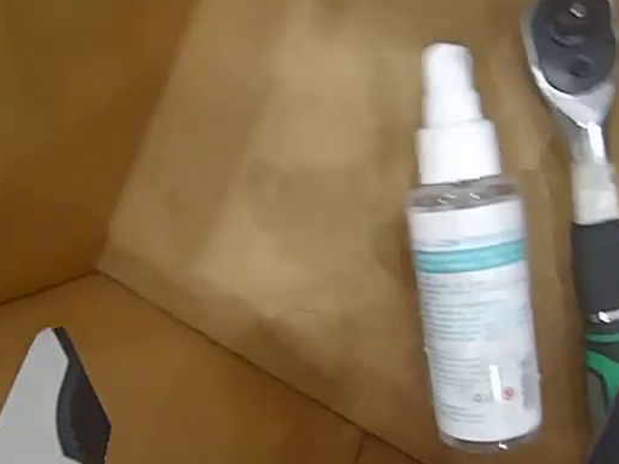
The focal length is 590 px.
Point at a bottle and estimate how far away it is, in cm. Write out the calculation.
Pixel: (464, 210)
Endpoints: (449, 43), (487, 451)
Span in pixels = √((487 − 449)² + (451 − 43)²) = 410 px
Real span ≈ 14.5 cm
Depth = focal length × real span / span in pixels = 590 × 14.5 / 410 = 20.9 cm
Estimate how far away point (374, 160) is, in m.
0.231
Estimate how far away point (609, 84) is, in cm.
18.8
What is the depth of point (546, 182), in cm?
22.2
